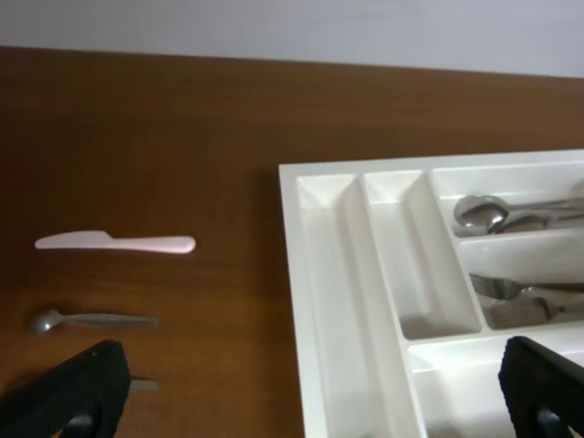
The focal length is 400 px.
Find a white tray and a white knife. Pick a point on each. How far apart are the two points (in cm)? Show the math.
White tray: at (402, 346), depth: about 34.8 cm
White knife: at (79, 239), depth: about 43.9 cm
Gap across the image: about 35.3 cm
Depth gap = 43.9 - 34.8 = 9.1 cm
Straight-line distance = sqrt(gap across the image^2 + depth gap^2) = sqrt(35.3^2 + 9.1^2) = 36.5 cm
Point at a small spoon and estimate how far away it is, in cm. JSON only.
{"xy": [50, 318], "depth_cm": 38.6}
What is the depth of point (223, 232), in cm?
45.6
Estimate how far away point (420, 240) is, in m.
0.464
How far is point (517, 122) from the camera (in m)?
0.599
